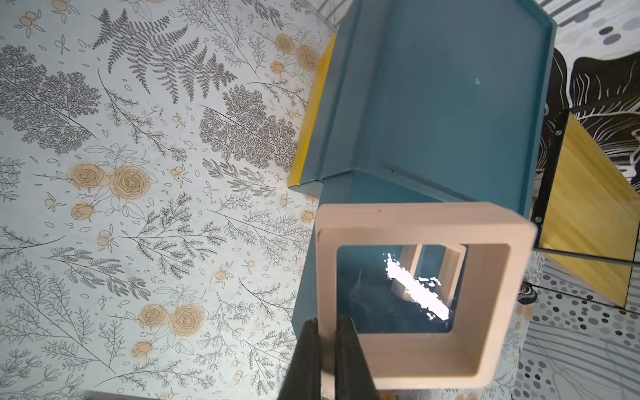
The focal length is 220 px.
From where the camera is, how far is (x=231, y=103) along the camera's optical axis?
0.33m

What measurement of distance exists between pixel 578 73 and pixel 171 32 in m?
0.57

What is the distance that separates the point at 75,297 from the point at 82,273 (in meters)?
0.03

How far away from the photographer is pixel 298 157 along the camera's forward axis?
0.33 m

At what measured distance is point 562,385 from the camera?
1.872 feet

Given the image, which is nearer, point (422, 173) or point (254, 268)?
point (422, 173)

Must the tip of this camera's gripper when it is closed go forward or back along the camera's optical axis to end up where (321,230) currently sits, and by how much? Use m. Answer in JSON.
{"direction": "back", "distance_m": 0.024}

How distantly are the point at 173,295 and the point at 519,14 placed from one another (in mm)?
488

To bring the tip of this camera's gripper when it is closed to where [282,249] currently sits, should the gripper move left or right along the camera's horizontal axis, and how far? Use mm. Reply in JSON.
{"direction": "left", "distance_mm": 66}

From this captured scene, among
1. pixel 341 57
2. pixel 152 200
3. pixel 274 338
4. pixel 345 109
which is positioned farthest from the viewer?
pixel 274 338

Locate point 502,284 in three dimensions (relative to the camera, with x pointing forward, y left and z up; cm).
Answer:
(8.1, -6.5, -2.8)

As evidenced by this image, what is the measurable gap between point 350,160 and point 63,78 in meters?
0.36

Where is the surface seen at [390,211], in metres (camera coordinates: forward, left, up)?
(0.083, -0.025, -0.004)

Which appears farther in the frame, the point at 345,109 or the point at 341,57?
the point at 341,57

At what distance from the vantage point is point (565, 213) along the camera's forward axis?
1.092ft

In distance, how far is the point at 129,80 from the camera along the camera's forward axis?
28.4 centimetres

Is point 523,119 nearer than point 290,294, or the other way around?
point 523,119

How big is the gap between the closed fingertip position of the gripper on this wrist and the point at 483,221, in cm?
7.2

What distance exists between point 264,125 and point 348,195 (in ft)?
0.78

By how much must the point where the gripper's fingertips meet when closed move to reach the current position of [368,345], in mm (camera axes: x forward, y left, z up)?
(4, -20, -9)

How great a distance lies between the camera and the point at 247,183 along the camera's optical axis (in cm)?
33.5

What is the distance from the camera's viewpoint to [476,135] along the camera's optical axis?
191 mm

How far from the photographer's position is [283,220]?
354mm

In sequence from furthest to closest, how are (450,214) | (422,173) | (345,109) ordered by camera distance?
(345,109), (422,173), (450,214)

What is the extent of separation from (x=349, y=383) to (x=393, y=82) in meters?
0.17

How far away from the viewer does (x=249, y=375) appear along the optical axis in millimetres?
334

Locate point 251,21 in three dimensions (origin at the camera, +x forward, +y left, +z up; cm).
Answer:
(33.7, 10.9, 25.4)
